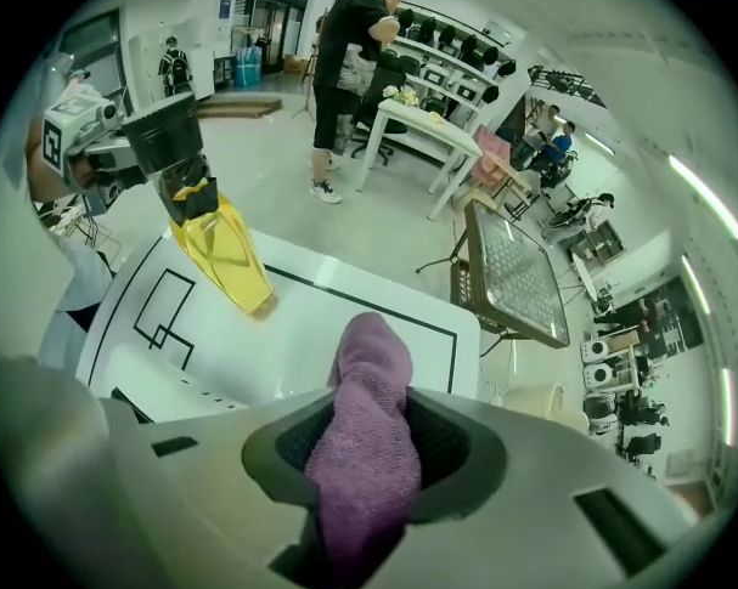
Prompt: What's the depth of the spot at pixel (396, 255) in this frame?
Response: 137cm

Prompt: what depth is the spot at pixel (297, 237) at
Response: 122cm

Prompt: closest to cam between the spot at pixel (316, 379) and the spot at pixel (457, 190)?
Response: the spot at pixel (316, 379)

Prompt: Tell me the depth offset from the spot at pixel (223, 347) to the spot at pixel (407, 278).
Response: 113cm

